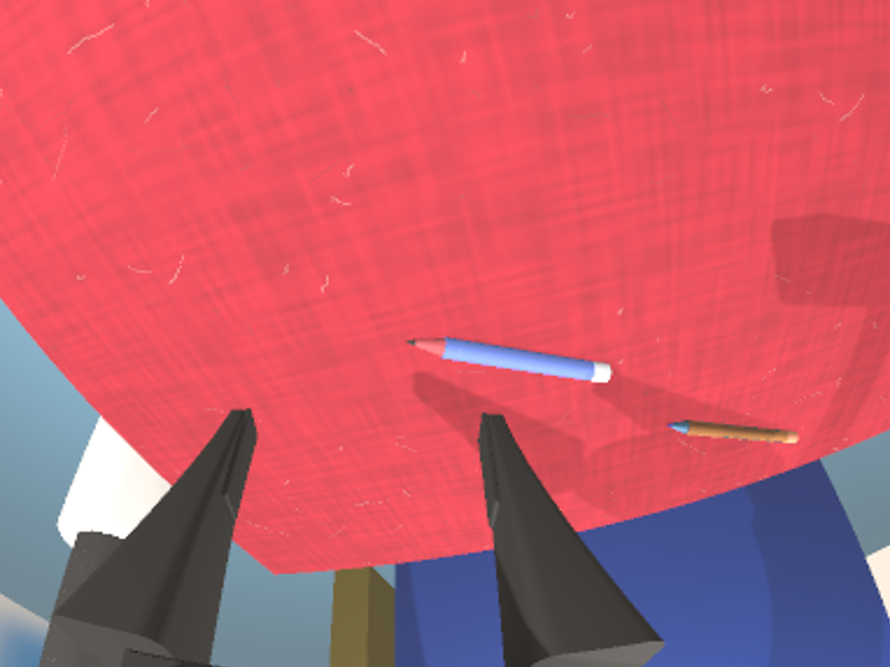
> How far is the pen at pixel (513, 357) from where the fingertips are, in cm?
8 centimetres
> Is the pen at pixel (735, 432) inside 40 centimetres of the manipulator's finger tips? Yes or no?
Yes
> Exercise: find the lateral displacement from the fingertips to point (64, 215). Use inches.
4 inches left
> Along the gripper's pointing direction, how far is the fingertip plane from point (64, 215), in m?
0.05 metres
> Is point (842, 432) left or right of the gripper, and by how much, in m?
0.30 metres right
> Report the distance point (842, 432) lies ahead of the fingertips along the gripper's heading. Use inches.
3 inches
